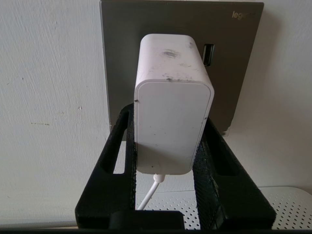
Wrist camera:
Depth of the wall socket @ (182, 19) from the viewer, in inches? Close to 4.6 inches.
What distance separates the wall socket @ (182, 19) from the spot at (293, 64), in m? 0.088 metres or so.
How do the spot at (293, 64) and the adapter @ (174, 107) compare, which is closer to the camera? It's the adapter @ (174, 107).
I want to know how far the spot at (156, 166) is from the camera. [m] 0.110 metres or so.
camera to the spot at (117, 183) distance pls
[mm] Roughly 74 millimetres from the viewpoint.
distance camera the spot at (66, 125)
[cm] 15.2 centimetres from the camera.
